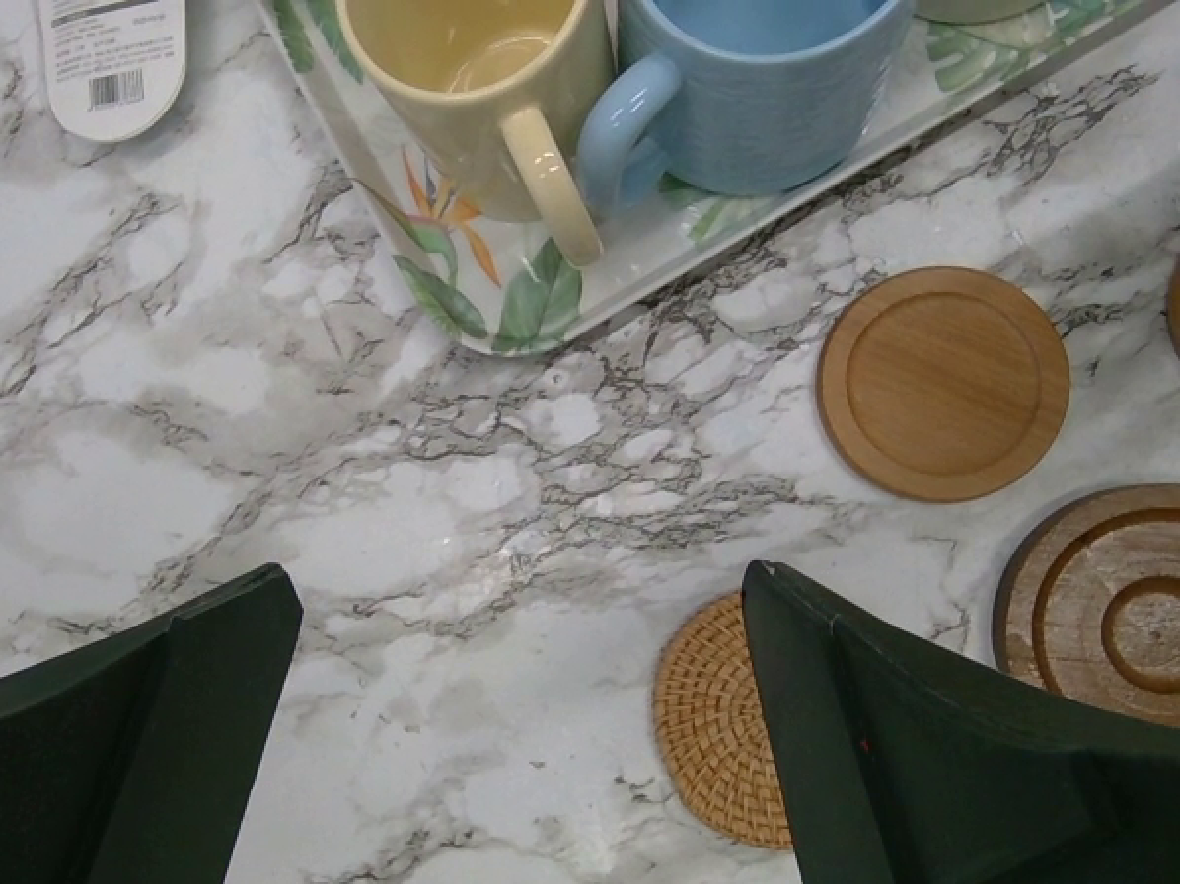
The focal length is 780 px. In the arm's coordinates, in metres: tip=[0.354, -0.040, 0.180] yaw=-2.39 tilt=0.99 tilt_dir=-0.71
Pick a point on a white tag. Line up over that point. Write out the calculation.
White tag: pixel (111, 50)
Spot straight below the gripper: (600, 575)
Gap right in the picture ≈ -0.212 m
Gap up in the picture ≈ 0.231 m
Picture right, in the arm's axes = (cos(yaw), sin(yaw)) = (cos(-2.39), sin(-2.39)) = (-0.731, -0.683)
Picture up, in the arm's axes = (-sin(yaw), cos(yaw)) = (0.683, -0.731)
Move = gap right * picture right + gap up * picture up = -0.212 * (-0.731, -0.683) + 0.231 * (0.683, -0.731) = (0.313, -0.024) m
New position = tip + move = (0.354, -0.040) + (0.313, -0.024) = (0.667, -0.064) m
Length of the move = sqrt(0.313^2 + (-0.024)^2) = 0.314 m
Lined up to begin with (within 0.02 m)? 0.314 >= 0.02, so no
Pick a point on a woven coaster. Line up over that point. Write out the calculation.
Woven coaster: pixel (709, 719)
Spot straight below the gripper: (600, 575)
Gap right in the picture ≈ 0.041 m
Gap up in the picture ≈ -0.055 m
Picture right, in the arm's axes = (cos(yaw), sin(yaw)) = (cos(-2.39), sin(-2.39)) = (-0.731, -0.683)
Picture up, in the arm's axes = (-sin(yaw), cos(yaw)) = (0.683, -0.731)
Move = gap right * picture right + gap up * picture up = 0.041 * (-0.731, -0.683) + (-0.055) * (0.683, -0.731) = (-0.068, 0.012) m
New position = tip + move = (0.354, -0.040) + (-0.068, 0.012) = (0.286, -0.028) m
Length of the move = sqrt((-0.068)^2 + 0.012^2) = 0.069 m
Lined up to begin with (within 0.02 m)? 0.069 >= 0.02, so no
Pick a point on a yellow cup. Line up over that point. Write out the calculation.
Yellow cup: pixel (506, 133)
Spot straight below the gripper: (600, 575)
Gap right in the picture ≈ -0.019 m
Gap up in the picture ≈ 0.137 m
Picture right, in the arm's axes = (cos(yaw), sin(yaw)) = (cos(-2.39), sin(-2.39)) = (-0.731, -0.683)
Picture up, in the arm's axes = (-sin(yaw), cos(yaw)) = (0.683, -0.731)
Move = gap right * picture right + gap up * picture up = -0.019 * (-0.731, -0.683) + 0.137 * (0.683, -0.731) = (0.107, -0.087) m
New position = tip + move = (0.354, -0.040) + (0.107, -0.087) = (0.461, -0.127) m
Length of the move = sqrt(0.107^2 + (-0.087)^2) = 0.138 m
Lined up to begin with (within 0.02 m)? 0.138 >= 0.02, so no
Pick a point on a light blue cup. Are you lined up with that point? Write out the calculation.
Light blue cup: pixel (742, 97)
Spot straight below the gripper: (600, 575)
Gap right in the picture ≈ 0.054 m
Gap up in the picture ≈ 0.148 m
Picture right, in the arm's axes = (cos(yaw), sin(yaw)) = (cos(-2.39), sin(-2.39)) = (-0.731, -0.683)
Picture up, in the arm's axes = (-sin(yaw), cos(yaw)) = (0.683, -0.731)
Move = gap right * picture right + gap up * picture up = 0.054 * (-0.731, -0.683) + 0.148 * (0.683, -0.731) = (0.062, -0.145) m
New position = tip + move = (0.354, -0.040) + (0.062, -0.145) = (0.416, -0.185) m
Length of the move = sqrt(0.062^2 + (-0.145)^2) = 0.158 m
Lined up (within 0.02 m)? 0.158 >= 0.02, so no
